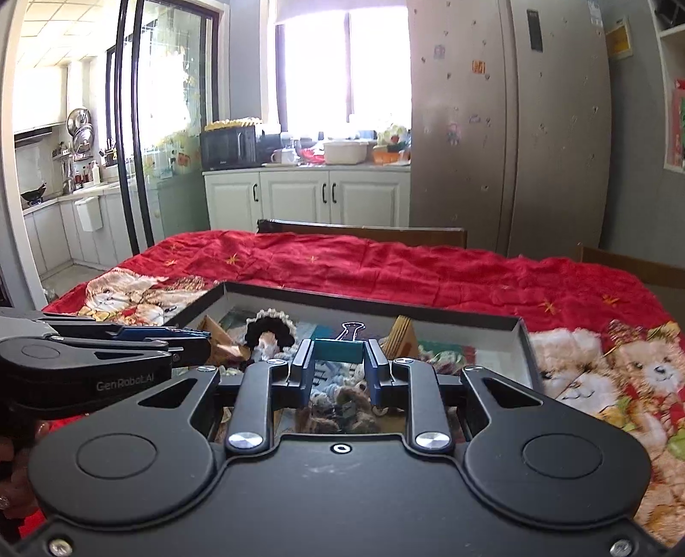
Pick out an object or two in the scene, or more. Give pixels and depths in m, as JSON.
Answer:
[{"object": "shallow black-walled box", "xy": [385, 307], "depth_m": 0.300}, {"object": "black scrunchie", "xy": [268, 332], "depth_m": 0.268}, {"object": "teal binder clip", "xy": [338, 349], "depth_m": 0.128}]

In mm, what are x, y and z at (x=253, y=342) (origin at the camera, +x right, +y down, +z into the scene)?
(-77, 65, 273)

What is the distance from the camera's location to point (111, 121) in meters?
2.620

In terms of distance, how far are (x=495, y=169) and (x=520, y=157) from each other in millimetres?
124

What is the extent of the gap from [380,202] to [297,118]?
988mm

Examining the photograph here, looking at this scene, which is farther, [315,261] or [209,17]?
[209,17]

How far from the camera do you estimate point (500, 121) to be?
1053 mm

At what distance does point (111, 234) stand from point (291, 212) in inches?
67.28

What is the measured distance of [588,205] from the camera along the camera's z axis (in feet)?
3.429

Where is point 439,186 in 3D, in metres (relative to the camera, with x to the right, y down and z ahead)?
(0.406, -0.341, 1.240)

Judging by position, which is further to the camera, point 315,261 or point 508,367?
point 315,261

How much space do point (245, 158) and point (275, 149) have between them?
0.228m

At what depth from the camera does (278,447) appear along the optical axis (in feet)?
0.179

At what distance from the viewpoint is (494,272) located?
43.4 centimetres

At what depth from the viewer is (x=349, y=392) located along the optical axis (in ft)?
0.653

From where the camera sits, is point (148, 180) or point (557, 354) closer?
point (557, 354)

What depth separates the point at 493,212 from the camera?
1202mm

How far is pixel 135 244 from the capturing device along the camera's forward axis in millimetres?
1625
